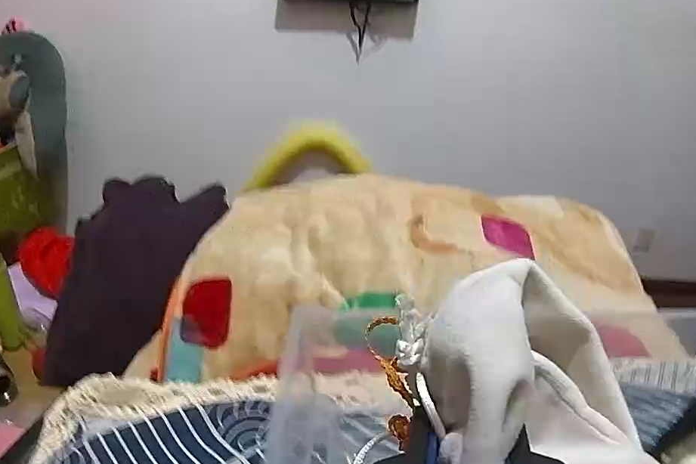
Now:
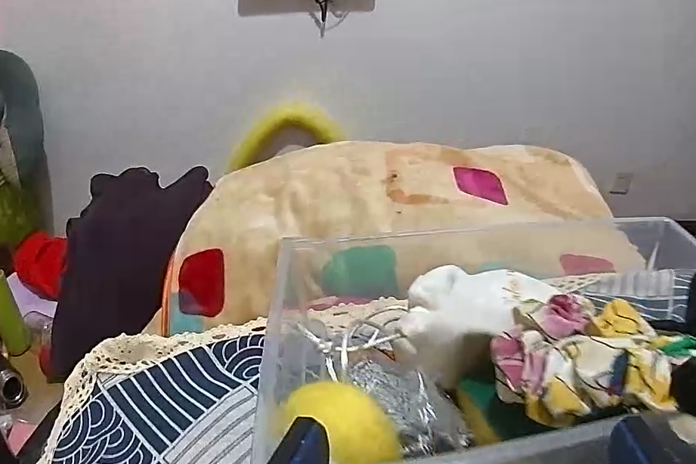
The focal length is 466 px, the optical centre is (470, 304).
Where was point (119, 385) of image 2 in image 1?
[102, 436]
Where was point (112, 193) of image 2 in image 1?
[124, 201]
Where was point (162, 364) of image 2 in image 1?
[151, 421]
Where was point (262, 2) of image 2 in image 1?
[300, 19]
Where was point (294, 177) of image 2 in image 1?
[314, 210]
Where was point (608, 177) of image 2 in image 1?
[631, 232]
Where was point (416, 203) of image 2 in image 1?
[440, 252]
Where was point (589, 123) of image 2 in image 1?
[617, 177]
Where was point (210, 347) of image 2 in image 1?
[205, 408]
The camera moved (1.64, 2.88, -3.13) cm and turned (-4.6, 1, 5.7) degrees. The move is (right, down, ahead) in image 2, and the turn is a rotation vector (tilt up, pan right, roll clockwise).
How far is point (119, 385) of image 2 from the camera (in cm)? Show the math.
Match in image 1: (102, 436)
Lens distortion: too large to triangulate
Estimated depth ≈ 22.8 cm
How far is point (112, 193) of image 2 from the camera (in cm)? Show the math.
Match in image 1: (124, 201)
Lens distortion: too large to triangulate
Estimated depth ≈ 57.5 cm
